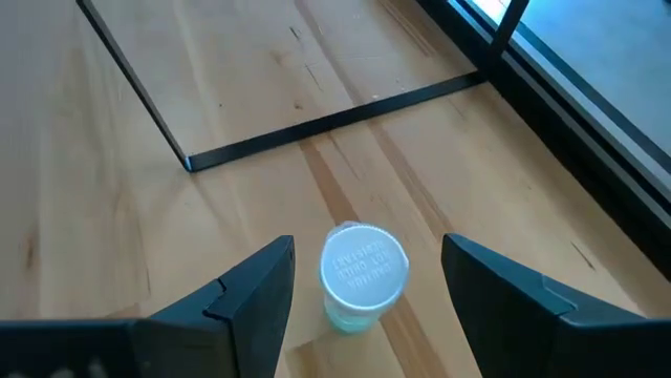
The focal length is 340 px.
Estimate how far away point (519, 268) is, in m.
0.080
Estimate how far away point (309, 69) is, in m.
0.230
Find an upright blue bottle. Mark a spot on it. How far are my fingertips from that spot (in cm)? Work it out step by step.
Where the fingertips would meet: at (375, 247), depth ≈ 10.9 cm
Upright blue bottle: at (361, 275), depth ≈ 9.7 cm
Forward = object depth − fingertip depth = 9.7 − 10.9 = -1.2 cm
Right of the fingertips ≈ -0.5 cm
Down from the fingertips ≈ 0.6 cm
Straight-line distance = √(forward² + right² + down²) = √((-1.2)² + (-0.5)² + 0.6²) = 1.4 cm
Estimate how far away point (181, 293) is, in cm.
15.2
